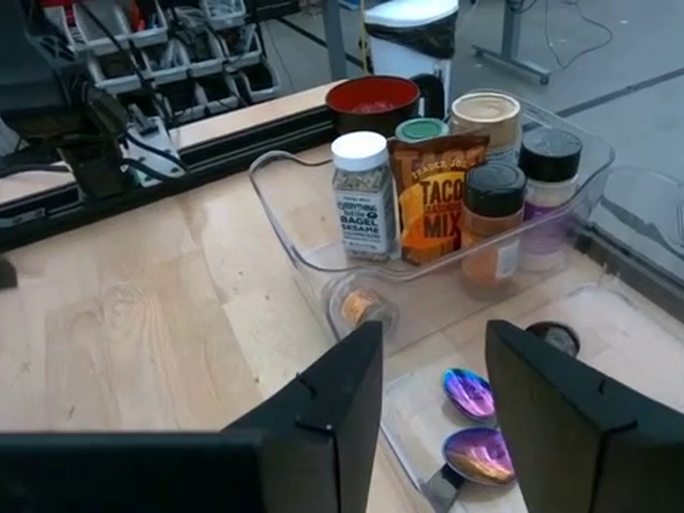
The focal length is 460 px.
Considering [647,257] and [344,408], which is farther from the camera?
[647,257]

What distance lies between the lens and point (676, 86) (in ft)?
7.91

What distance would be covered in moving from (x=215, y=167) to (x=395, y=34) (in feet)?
5.36

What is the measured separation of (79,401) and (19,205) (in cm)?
29.7

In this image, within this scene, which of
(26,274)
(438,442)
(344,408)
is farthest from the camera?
(26,274)

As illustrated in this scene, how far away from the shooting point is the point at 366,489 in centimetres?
8.4

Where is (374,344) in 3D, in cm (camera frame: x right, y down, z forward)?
(0.6, 1.7, 8.9)

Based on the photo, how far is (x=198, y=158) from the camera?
595 millimetres

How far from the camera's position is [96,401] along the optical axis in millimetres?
356

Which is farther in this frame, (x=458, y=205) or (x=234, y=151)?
(x=234, y=151)

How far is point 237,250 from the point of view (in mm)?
470

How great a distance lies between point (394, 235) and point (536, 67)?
9.254ft

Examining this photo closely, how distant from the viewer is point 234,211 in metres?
0.52

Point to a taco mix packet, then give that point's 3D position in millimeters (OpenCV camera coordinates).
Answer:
(432,193), at (72, -50, 357)

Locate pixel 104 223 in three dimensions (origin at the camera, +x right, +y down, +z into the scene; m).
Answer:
(-0.261, -0.037, 0.536)

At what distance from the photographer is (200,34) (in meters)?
1.99

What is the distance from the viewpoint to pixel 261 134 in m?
0.61

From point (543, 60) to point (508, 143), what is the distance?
304.5 centimetres
